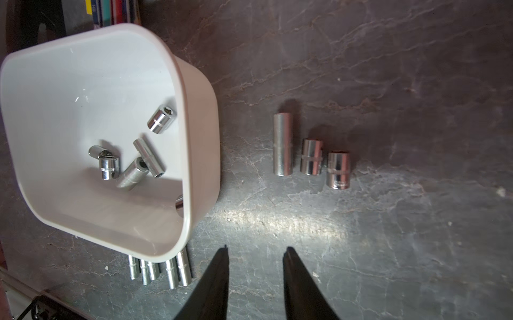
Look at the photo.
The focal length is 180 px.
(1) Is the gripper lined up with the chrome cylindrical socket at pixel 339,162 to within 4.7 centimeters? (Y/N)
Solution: N
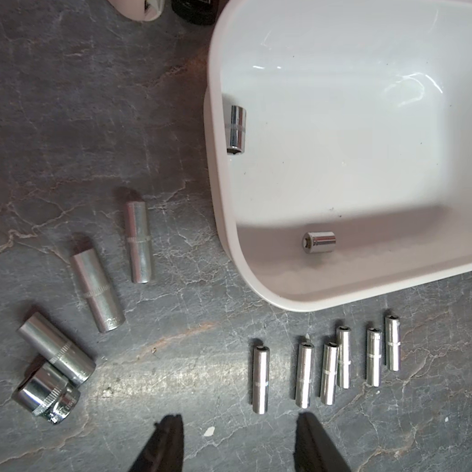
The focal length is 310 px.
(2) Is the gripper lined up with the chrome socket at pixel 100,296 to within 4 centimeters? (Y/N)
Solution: N
